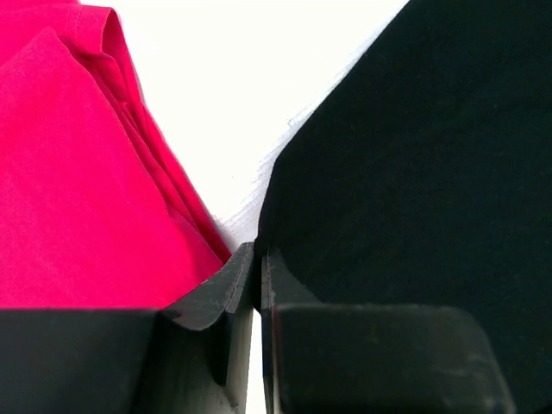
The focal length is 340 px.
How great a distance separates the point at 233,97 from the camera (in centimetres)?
20.7

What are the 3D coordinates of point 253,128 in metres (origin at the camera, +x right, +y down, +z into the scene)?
(-0.012, -0.053, 0.211)

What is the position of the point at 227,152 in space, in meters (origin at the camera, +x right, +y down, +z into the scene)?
(-0.029, -0.038, 0.215)

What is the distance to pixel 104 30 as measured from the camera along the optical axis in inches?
7.61

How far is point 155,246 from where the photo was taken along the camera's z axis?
0.198 meters

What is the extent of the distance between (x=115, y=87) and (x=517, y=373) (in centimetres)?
33.2

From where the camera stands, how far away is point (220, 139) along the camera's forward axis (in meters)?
0.213

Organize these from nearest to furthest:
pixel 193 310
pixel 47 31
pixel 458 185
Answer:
pixel 193 310 → pixel 47 31 → pixel 458 185

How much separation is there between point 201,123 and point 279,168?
0.189 feet

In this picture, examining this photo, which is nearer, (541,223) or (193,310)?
(193,310)

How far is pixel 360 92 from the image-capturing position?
0.624 ft

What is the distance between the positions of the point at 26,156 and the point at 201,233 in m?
0.108

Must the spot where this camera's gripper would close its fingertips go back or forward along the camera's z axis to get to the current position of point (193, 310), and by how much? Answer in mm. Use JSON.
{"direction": "back", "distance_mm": 74}

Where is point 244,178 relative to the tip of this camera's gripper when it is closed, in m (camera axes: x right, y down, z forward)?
(-0.012, -0.039, 0.069)

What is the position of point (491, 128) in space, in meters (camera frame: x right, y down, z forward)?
(0.130, -0.050, 0.199)

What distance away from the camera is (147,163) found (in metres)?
0.203

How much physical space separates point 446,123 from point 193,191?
0.161 meters

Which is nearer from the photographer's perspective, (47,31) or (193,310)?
(193,310)

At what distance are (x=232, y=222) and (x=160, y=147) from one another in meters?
0.066

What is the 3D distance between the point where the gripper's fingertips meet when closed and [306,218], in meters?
0.069

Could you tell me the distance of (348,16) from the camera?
7.63 inches

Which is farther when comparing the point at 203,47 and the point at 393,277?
the point at 393,277

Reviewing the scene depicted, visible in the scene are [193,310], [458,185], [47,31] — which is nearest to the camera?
[193,310]

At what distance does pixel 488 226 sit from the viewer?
215 mm

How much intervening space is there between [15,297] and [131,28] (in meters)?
0.182

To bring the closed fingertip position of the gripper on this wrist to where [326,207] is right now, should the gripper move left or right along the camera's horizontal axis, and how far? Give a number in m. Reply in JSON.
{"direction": "right", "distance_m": 0.039}

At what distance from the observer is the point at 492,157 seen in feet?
0.667
